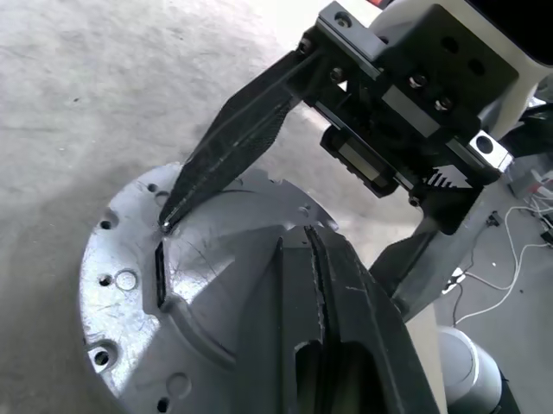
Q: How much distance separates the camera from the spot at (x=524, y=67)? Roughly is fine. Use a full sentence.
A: The distance from the camera to the spot at (x=524, y=67) is 4 inches.
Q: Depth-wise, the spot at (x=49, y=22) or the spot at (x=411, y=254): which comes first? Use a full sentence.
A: Between the spot at (x=49, y=22) and the spot at (x=411, y=254), the lens is nearest to the spot at (x=411, y=254).
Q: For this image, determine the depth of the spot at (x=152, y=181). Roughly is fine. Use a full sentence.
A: The range from the camera to the spot at (x=152, y=181) is 4 inches.
